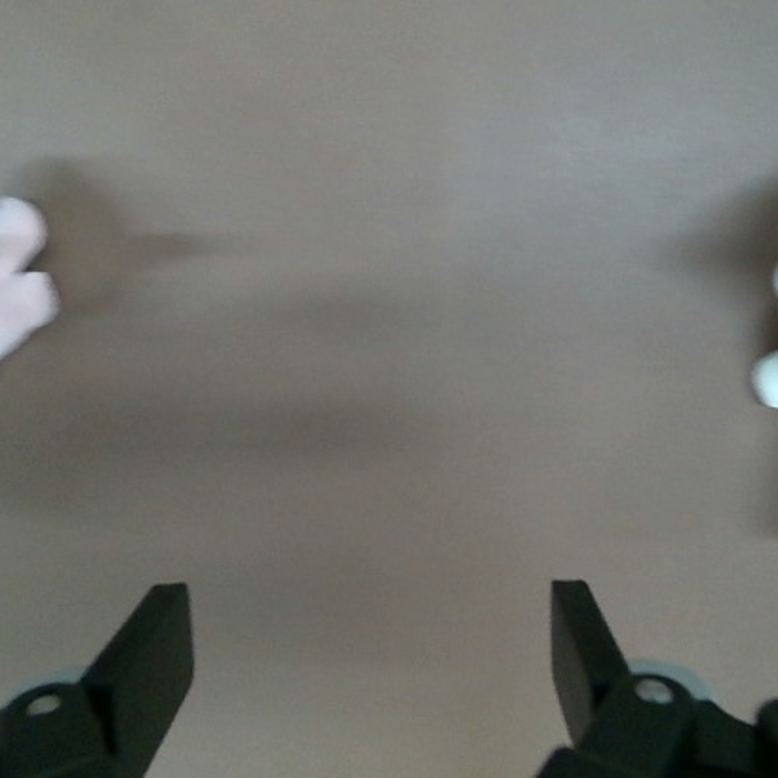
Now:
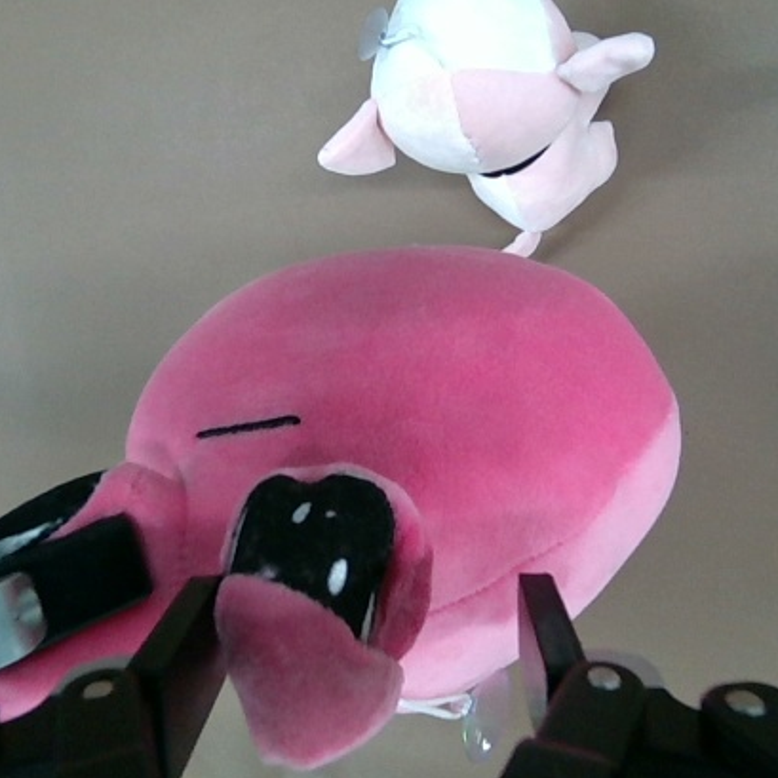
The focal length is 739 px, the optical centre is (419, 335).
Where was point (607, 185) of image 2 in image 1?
[54, 323]
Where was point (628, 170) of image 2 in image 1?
[71, 310]
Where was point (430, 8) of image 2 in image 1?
out of view
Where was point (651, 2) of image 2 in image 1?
[77, 179]
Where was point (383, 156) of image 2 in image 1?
out of view
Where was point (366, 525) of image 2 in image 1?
out of view
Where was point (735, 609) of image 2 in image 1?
[193, 689]
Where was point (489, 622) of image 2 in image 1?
out of view
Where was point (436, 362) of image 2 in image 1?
out of view
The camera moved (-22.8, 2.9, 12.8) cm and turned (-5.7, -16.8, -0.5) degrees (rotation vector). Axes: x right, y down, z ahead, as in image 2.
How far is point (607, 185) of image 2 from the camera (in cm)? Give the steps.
Same point in image 1: (54, 323)
Lens distortion: small
Without the rotation = (54, 323) rotated by (5.7, 16.8, 0.5) degrees = (295, 251)
Parallax in x = 295 - 607 = -312 px
Pixels from centre = 295 - 419 = -124 px
Depth = (focal length * move right - pixels from centre * move ahead) / parallax = (739 * (-22.8) - (-124) * 12.8) / (-312) = (-16849.2 - (-1587.2)) / (-312) = -15262 / (-312) = 48.9 cm
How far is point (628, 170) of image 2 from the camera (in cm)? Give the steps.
Same point in image 1: (71, 310)
Lens distortion: small
Without the rotation = (71, 310) rotated by (5.7, 16.8, 0.5) degrees = (309, 239)
Parallax in x = 309 - 628 = -319 px
Pixels from centre = 309 - 419 = -110 px
Depth = (focal length * move right - pixels from centre * move ahead) / parallax = (739 * (-22.8) - (-110) * 12.8) / (-319) = (-16849.2 - (-1408)) / (-319) = -15441.2 / (-319) = 48.4 cm
